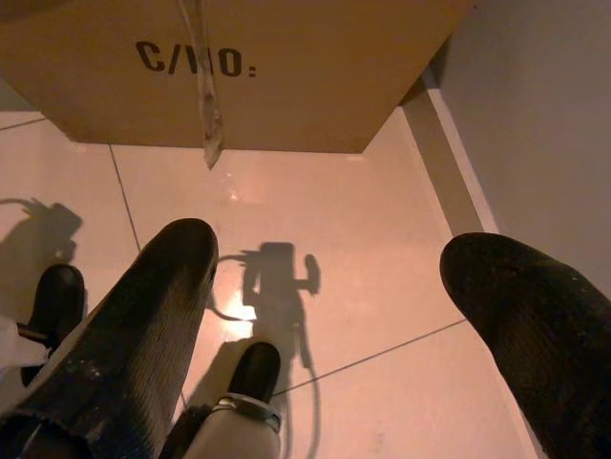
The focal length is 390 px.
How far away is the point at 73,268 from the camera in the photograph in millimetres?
604

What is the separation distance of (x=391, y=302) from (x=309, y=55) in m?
0.436

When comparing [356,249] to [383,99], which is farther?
[356,249]

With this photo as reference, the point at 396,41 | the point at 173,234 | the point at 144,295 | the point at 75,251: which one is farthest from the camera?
the point at 75,251

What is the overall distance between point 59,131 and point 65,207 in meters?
0.131

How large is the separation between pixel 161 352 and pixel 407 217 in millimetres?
673

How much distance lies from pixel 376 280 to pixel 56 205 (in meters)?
0.548

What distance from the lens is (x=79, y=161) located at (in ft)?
2.072

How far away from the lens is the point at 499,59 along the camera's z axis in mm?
498

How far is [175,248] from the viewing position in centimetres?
8.2

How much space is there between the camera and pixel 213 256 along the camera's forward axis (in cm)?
9.5

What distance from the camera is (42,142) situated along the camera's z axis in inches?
24.63

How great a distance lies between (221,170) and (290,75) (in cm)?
27.3

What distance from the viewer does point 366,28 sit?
1.209ft

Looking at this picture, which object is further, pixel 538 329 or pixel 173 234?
pixel 173 234

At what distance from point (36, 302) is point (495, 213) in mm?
721

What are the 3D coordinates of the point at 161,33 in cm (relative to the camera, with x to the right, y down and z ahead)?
(-13.9, -18.6, 36.3)

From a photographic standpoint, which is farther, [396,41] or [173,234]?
[396,41]

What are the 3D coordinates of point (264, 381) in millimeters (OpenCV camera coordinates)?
(-64, 233, 583)

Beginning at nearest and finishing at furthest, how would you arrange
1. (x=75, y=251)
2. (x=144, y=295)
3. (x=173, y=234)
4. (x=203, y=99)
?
(x=144, y=295) < (x=173, y=234) < (x=203, y=99) < (x=75, y=251)

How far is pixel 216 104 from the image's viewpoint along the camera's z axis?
1.615 feet

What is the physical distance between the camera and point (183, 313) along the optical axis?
0.076m

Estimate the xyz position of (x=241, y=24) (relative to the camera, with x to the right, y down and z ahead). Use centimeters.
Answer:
(-6.1, -18.9, 35.2)
